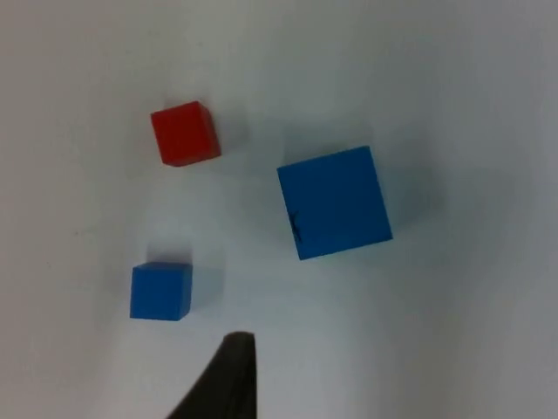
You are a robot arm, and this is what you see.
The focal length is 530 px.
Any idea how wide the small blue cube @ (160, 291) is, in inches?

1.4 in

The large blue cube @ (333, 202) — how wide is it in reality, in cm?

4.8 cm

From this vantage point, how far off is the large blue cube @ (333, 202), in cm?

26.8 cm

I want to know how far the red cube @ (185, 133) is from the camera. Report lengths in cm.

29.8 cm

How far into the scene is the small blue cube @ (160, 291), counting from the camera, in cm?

29.6 cm

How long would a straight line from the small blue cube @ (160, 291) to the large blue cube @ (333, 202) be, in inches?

4.3 in

